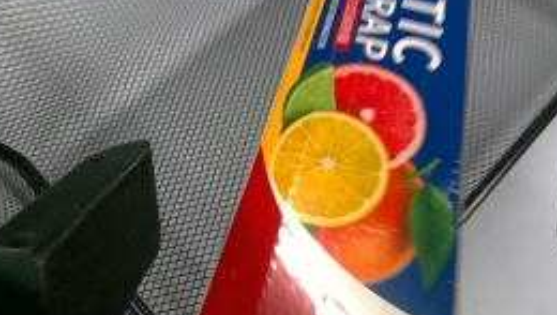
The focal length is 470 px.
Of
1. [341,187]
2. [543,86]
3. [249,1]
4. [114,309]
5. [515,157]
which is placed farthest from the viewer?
[249,1]

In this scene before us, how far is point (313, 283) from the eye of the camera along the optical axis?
0.339 ft

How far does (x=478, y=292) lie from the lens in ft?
0.683

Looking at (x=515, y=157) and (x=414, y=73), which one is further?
(x=515, y=157)

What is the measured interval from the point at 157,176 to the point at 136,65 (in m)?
0.070

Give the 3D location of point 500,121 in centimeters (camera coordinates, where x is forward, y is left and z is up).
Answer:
(23.4, -11.6, 1.9)

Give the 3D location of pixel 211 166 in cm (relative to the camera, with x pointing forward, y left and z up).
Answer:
(24.3, 3.4, -0.4)

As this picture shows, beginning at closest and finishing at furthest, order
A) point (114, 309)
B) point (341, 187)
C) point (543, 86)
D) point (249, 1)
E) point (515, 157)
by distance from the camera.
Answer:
1. point (114, 309)
2. point (341, 187)
3. point (515, 157)
4. point (543, 86)
5. point (249, 1)

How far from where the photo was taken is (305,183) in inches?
4.50

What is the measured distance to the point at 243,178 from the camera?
0.239 meters

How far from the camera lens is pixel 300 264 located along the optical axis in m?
0.106

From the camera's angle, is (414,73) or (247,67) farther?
(247,67)

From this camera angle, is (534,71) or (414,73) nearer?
(414,73)

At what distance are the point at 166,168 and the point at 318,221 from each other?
0.495 feet

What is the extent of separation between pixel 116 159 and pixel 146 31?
210mm

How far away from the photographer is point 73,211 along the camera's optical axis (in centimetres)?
7.0

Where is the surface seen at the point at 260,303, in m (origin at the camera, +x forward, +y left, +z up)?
(0.103, 0.004, -0.031)

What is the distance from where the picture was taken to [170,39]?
0.894 ft

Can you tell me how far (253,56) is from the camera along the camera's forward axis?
0.263 meters

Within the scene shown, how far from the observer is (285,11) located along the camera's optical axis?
27.1 centimetres

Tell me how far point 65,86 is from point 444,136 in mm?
224

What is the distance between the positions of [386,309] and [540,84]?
0.197m

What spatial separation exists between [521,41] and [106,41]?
0.783 ft
